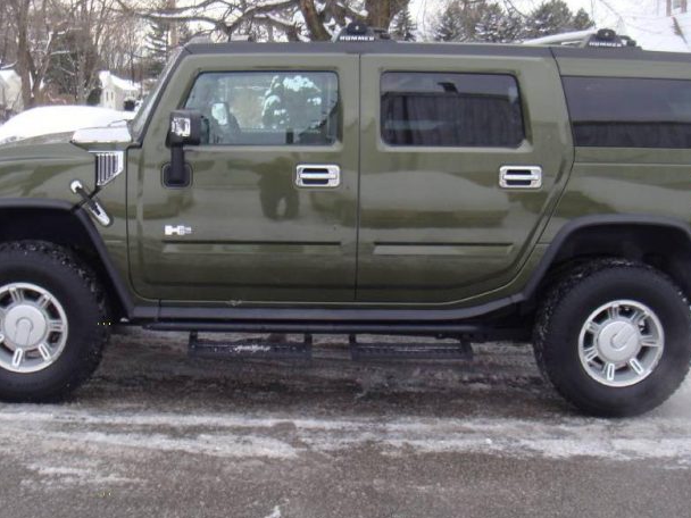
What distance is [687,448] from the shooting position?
4.47 meters

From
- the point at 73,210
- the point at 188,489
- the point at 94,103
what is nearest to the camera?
the point at 188,489

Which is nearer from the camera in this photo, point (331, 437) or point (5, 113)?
point (331, 437)

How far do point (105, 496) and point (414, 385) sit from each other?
226cm

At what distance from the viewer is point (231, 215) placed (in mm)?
4637

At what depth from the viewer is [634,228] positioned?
4.78 meters

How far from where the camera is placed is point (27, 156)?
15.3 feet

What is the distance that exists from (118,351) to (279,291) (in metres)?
1.71

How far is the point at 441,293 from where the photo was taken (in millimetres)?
4830

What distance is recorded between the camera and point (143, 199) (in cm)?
463

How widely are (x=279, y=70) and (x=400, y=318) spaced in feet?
5.07

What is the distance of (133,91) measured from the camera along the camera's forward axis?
46.5 m

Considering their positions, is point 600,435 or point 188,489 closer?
point 188,489

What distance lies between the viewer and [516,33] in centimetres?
1460

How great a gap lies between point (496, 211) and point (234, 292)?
1534 millimetres

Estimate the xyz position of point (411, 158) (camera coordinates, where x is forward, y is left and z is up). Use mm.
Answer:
(4640, -364, 551)

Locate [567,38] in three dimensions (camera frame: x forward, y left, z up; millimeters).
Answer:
(5214, -1360, 1354)

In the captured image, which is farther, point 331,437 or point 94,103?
point 94,103

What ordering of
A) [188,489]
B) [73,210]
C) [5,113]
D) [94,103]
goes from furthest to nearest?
1. [5,113]
2. [94,103]
3. [73,210]
4. [188,489]

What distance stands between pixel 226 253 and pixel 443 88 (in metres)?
1.52

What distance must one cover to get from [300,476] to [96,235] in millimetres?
1776

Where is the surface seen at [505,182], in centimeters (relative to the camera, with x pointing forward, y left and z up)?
(467, -88, 42)

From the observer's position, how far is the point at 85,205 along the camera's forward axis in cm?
461
